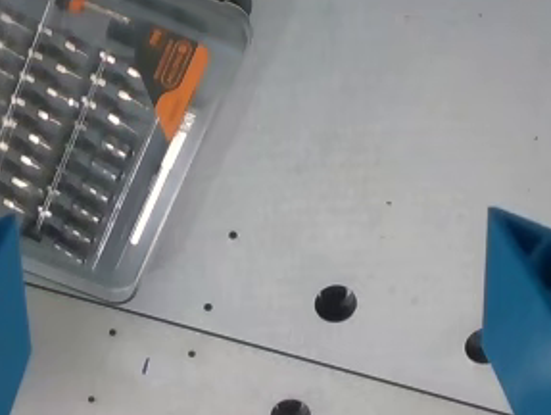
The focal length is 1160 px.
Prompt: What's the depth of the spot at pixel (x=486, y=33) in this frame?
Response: 45.5 centimetres

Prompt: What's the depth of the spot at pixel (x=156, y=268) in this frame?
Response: 49.5 centimetres

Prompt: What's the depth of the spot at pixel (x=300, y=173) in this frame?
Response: 47.8 centimetres

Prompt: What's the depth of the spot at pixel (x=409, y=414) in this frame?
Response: 52.4 centimetres

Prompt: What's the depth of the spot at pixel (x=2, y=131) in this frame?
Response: 44.6 centimetres

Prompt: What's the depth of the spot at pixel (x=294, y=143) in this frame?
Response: 47.2 centimetres

